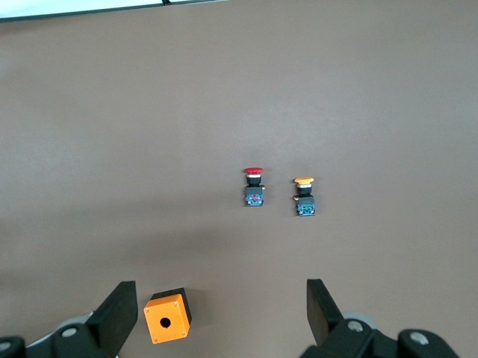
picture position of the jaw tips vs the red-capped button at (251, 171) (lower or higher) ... lower
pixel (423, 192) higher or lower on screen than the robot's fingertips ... higher
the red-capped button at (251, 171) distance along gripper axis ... 43.0 cm
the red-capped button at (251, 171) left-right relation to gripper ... right
